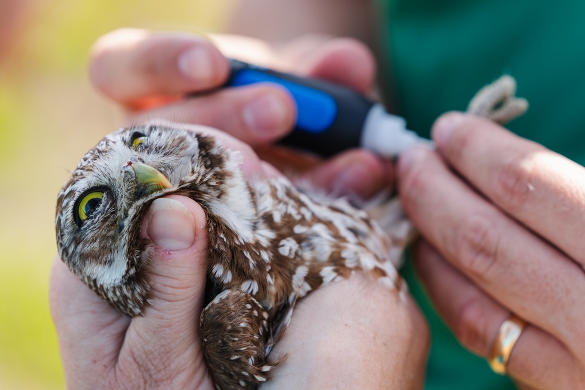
Hey, how wide's the blue handled tool? In cm, please. Leave out the unit.
2.4
Quick check: how far is the gold ring near x=505, y=343 from the blue handled tool near x=331, y=114? In cm, please. Leave out the unit.
9.2
Find the distance between the gold ring and the camera. In cm, please. Leave out the unit.
21.6
how long is the thing, the gold ring
In cm, please. Leave out the unit.
1.8
What's the depth of the blue handled tool in this frame? In cm, please. Leave out the unit.
24.1
